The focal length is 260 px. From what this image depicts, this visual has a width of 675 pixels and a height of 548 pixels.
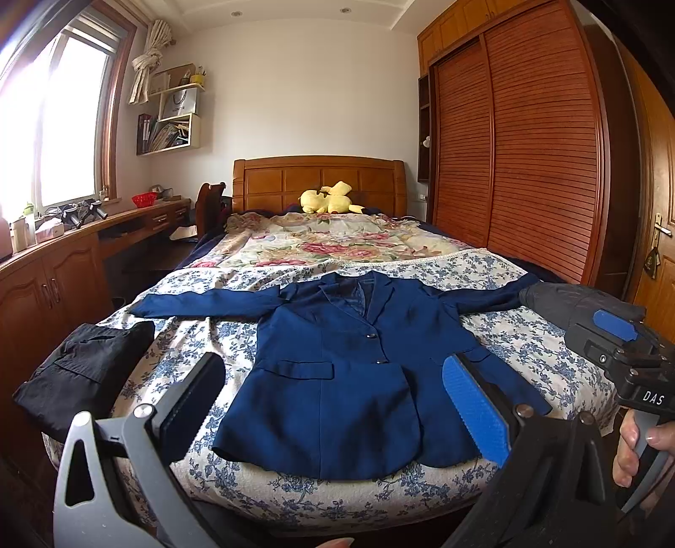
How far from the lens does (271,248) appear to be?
4.090 ft

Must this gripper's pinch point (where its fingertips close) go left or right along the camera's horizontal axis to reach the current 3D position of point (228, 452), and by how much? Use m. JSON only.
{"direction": "left", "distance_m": 0.121}

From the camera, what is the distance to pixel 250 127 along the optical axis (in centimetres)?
182.4

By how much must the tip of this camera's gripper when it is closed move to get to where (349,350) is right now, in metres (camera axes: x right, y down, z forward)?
(0.027, 0.099, 0.352)

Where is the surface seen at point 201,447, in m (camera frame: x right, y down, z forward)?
(-0.170, 0.213, 0.246)

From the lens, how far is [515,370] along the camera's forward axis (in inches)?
14.39

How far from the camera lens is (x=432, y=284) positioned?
2.695ft

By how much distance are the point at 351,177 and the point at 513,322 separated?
177.8 cm

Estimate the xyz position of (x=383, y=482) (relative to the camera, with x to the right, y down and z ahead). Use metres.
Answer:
(0.057, 0.240, 0.233)

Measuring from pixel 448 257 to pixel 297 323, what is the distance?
0.745 m

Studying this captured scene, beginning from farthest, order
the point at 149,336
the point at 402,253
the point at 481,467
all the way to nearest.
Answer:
the point at 402,253 → the point at 149,336 → the point at 481,467

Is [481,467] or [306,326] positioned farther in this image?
[306,326]

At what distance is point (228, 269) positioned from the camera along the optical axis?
36.35 inches

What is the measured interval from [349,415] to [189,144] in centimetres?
215.4

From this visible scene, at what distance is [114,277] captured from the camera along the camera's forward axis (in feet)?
3.429

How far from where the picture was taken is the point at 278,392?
363 mm

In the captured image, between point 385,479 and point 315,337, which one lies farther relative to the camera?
point 315,337

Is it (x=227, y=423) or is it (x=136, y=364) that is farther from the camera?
(x=136, y=364)

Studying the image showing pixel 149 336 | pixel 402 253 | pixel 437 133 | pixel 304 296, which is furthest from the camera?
pixel 437 133

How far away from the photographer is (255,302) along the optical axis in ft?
2.094

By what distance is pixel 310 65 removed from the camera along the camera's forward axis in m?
1.667

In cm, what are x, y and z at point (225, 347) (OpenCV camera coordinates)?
(-23.0, 14.1, 49.6)

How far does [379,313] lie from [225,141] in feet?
6.646

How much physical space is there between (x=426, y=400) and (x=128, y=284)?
5.065 feet

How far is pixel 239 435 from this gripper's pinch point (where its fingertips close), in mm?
232

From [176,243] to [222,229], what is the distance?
1.161 feet

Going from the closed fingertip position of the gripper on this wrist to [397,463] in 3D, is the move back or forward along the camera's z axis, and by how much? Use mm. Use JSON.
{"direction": "forward", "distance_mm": 117}
